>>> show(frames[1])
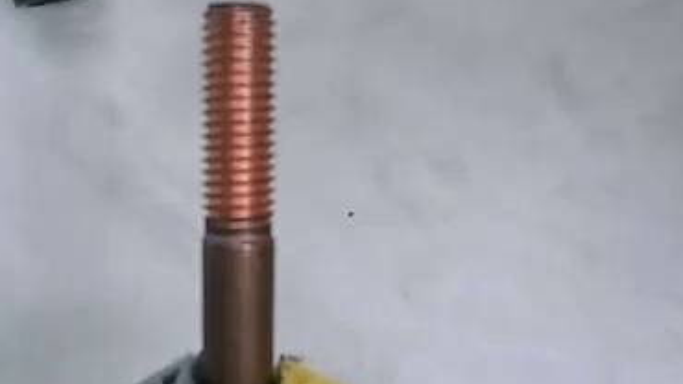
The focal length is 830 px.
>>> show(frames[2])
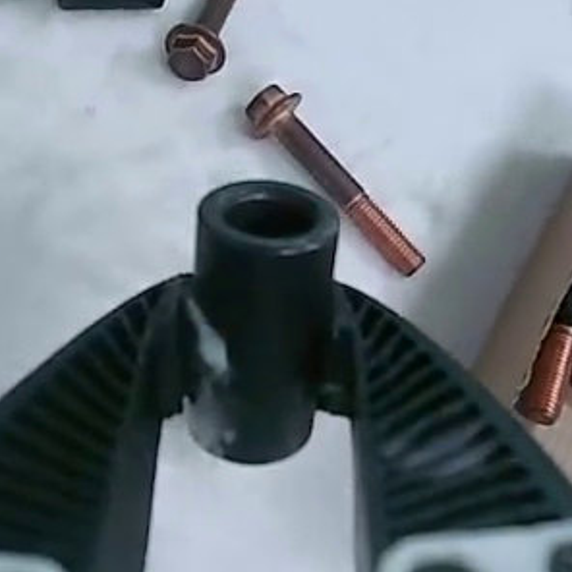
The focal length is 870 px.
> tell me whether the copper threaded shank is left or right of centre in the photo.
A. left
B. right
B
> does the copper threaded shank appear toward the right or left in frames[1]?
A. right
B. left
B
